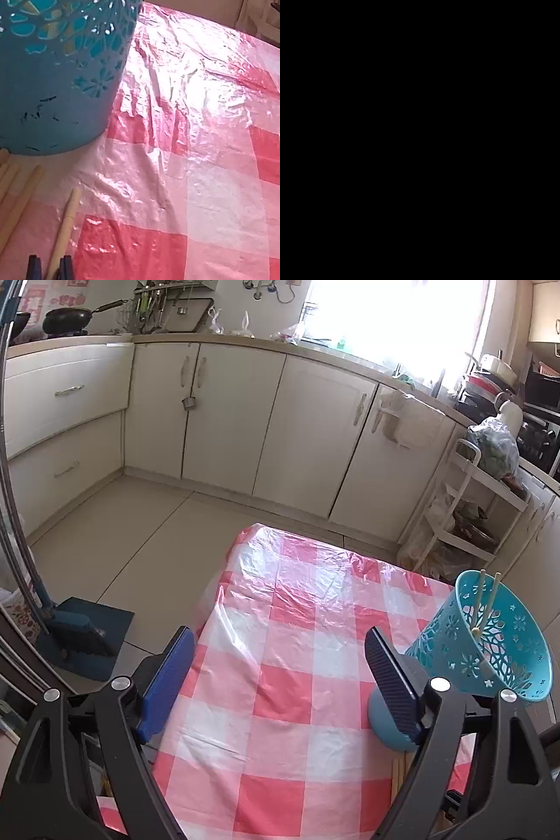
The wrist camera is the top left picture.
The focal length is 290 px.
the single chopstick at (65, 227) distance from lens (centimetres)	13.2
the single chopstick at (65, 227) → the red-and-white checked tablecloth at (217, 210) length (centimetres)	8.7
the red-and-white checked tablecloth at (217, 210) depth value (centimetres)	16.1
point (235, 2) camera distance (centimetres)	98.0
dist point (194, 229) to point (269, 160) (centimetres)	9.6
farther one between point (269, 160) and point (194, 229)	point (269, 160)
point (146, 43) distance from viewpoint (centimetres)	28.4
viewer distance to point (0, 134) (centimetres)	14.6
